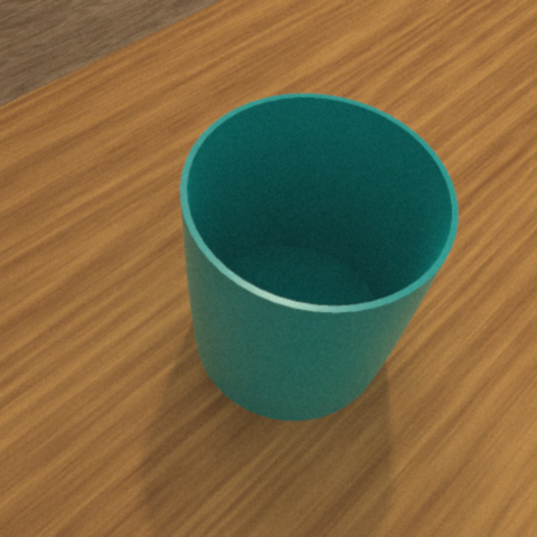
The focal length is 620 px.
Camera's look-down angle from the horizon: 57°
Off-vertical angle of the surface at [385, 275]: 2°
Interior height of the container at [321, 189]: 10 centimetres
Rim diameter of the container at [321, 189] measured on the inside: 9 centimetres
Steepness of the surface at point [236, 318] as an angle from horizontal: 90°
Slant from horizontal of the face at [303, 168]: 90°
